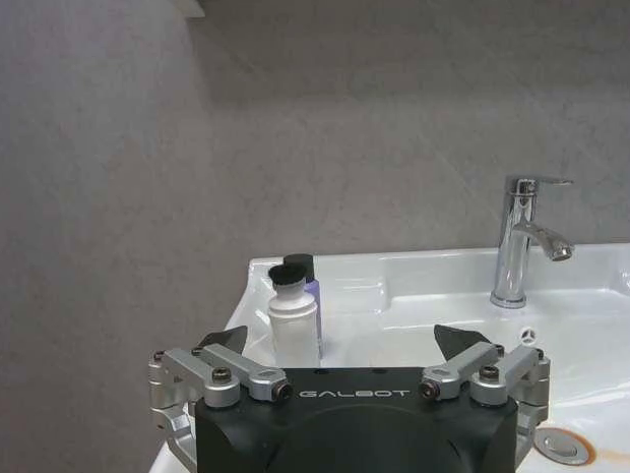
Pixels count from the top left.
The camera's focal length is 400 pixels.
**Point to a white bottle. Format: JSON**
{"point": [296, 321]}

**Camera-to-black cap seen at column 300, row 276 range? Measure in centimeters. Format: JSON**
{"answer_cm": 31.5}

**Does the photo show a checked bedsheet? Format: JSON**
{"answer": false}

